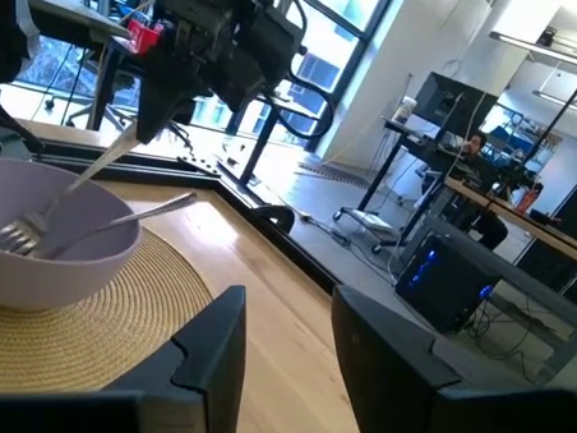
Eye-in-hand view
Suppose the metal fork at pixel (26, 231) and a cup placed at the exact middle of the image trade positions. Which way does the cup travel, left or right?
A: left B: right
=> A
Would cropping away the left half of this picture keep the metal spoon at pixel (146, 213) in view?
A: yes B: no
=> B
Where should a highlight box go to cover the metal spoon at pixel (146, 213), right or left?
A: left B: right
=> A
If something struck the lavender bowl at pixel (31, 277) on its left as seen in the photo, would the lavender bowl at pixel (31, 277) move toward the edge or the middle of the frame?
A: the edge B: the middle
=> B
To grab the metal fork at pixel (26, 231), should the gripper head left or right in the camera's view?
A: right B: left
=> B
